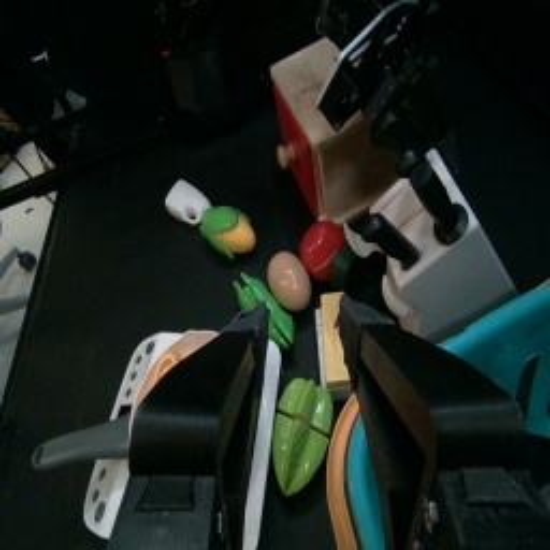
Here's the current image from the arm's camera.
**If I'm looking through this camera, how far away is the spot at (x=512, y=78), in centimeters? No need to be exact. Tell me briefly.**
The depth of the spot at (x=512, y=78) is 46 cm.

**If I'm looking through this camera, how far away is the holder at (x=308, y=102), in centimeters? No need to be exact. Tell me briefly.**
The depth of the holder at (x=308, y=102) is 37 cm.

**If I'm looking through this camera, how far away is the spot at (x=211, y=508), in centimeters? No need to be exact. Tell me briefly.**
The depth of the spot at (x=211, y=508) is 7 cm.

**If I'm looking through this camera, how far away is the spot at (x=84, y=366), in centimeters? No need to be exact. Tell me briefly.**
The depth of the spot at (x=84, y=366) is 38 cm.

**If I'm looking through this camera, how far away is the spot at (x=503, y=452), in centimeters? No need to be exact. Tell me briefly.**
The depth of the spot at (x=503, y=452) is 7 cm.

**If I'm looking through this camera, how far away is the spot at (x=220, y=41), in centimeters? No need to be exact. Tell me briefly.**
The depth of the spot at (x=220, y=41) is 50 cm.

